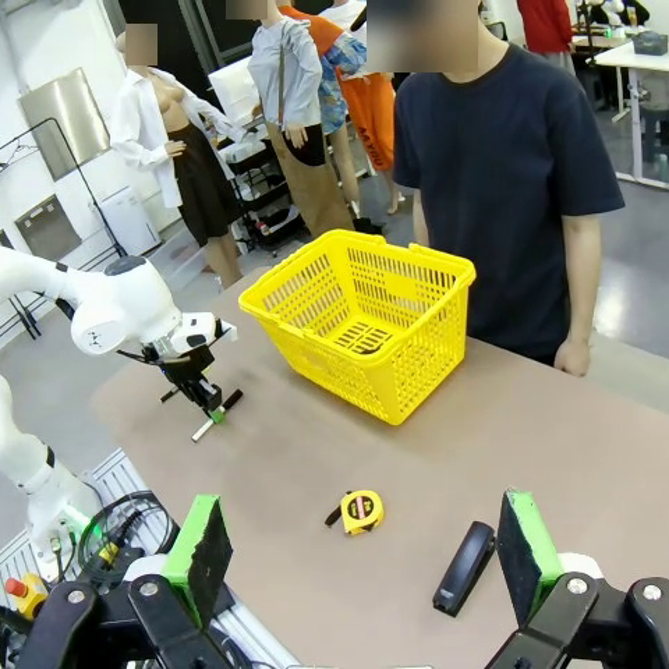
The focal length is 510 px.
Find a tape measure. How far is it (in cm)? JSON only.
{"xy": [360, 509], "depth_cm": 68.6}
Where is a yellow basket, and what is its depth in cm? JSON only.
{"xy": [365, 314], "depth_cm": 103.1}
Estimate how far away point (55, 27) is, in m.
3.08
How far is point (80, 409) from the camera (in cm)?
266.7
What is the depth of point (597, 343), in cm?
203.9
